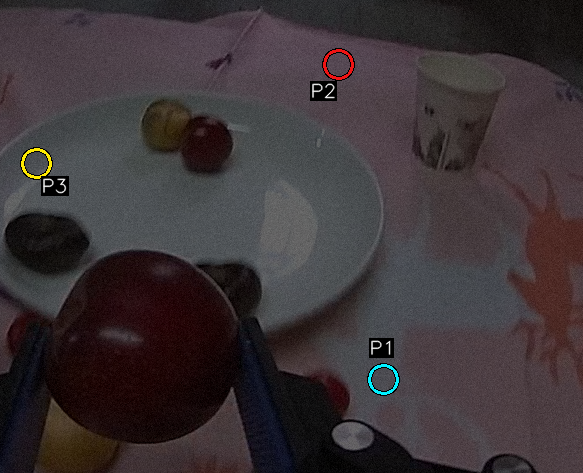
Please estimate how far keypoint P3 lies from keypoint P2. approximately 320 mm
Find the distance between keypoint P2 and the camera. approximately 539 mm
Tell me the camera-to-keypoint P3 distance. approximately 354 mm
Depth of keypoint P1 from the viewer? approximately 273 mm
